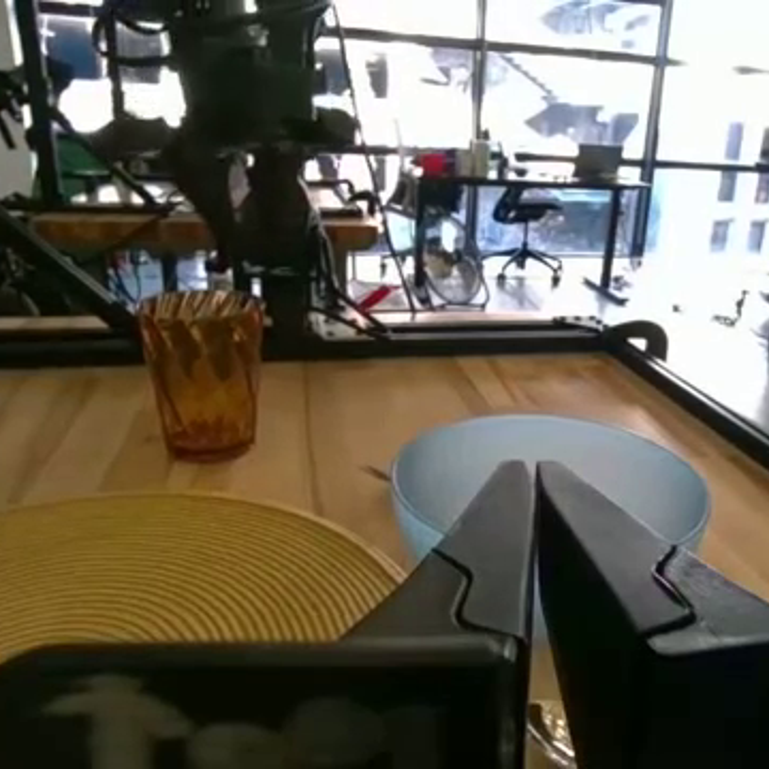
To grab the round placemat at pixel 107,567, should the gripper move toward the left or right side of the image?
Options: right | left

left

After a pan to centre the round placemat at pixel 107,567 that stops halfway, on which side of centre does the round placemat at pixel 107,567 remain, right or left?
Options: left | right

left

